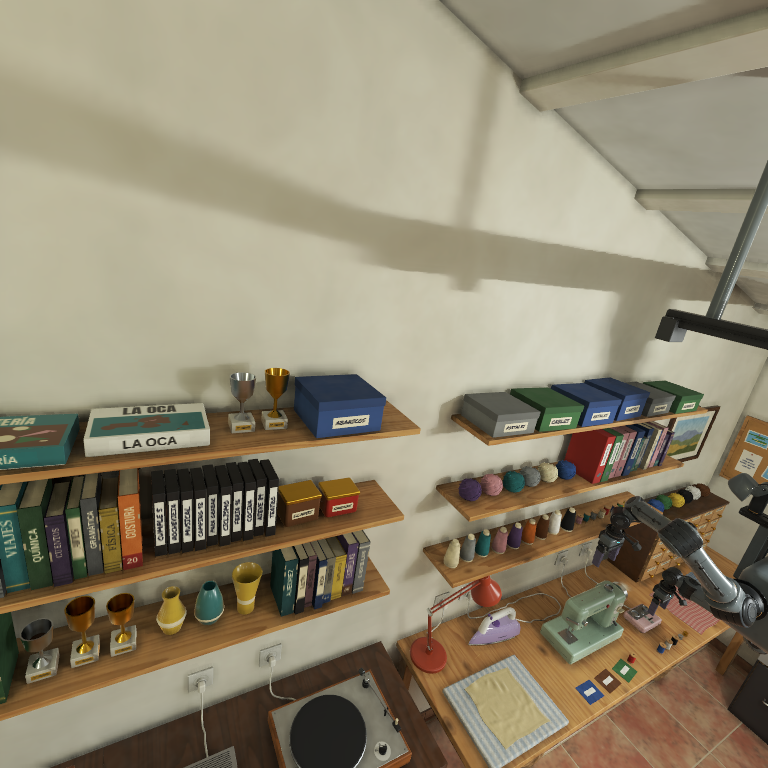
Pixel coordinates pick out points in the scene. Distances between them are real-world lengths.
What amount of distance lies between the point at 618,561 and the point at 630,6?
2801mm

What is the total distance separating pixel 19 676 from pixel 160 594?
0.35 metres

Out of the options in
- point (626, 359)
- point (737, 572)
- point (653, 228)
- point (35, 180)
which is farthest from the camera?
point (626, 359)

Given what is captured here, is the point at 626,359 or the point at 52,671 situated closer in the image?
the point at 52,671

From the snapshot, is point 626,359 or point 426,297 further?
point 626,359

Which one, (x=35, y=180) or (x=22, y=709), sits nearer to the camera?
(x=35, y=180)

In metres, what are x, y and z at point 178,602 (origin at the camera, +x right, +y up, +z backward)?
(-0.594, -0.632, -1.238)

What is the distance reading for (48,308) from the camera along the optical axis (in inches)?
37.28

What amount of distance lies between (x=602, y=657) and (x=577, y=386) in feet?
4.44

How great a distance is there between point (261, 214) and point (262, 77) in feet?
0.96

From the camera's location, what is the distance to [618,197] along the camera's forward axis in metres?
1.66

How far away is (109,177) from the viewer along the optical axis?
3.000ft

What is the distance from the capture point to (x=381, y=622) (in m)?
1.93

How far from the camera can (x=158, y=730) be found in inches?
59.17

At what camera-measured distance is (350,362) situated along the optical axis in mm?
1360

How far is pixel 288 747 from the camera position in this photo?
145.6 cm

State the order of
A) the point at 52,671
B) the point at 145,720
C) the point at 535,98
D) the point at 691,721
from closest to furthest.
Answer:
the point at 52,671 < the point at 535,98 < the point at 145,720 < the point at 691,721

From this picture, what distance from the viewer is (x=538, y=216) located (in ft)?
4.93

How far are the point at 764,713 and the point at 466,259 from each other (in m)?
3.31

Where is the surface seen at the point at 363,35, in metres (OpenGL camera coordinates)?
(-0.050, 0.849, -1.043)

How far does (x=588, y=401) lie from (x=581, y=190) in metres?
0.79

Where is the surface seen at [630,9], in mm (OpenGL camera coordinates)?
(519, 788, -902)

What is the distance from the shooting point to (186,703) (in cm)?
155.5
